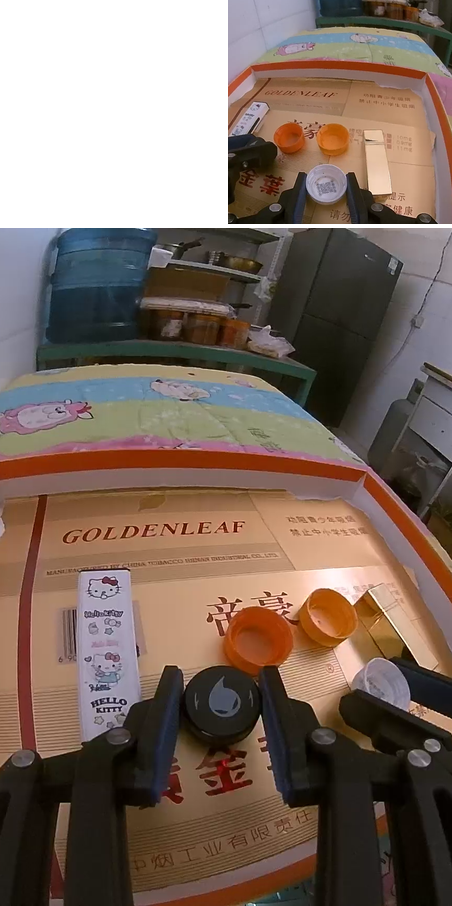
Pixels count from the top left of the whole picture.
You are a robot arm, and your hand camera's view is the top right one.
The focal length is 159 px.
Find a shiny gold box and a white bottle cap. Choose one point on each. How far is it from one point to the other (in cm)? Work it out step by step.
Shiny gold box: at (376, 163), depth ≈ 11.9 cm
White bottle cap: at (326, 187), depth ≈ 11.7 cm
Difference across the image ≈ 4.3 cm
Depth difference = 11.9 - 11.7 = 0.2 cm
Total distance = √(difference across the image² + depth difference²) = √(4.3² + 0.2²) = 4.3 cm
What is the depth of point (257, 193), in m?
0.130
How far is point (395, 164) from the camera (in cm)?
13.4
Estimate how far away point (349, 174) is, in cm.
11.3
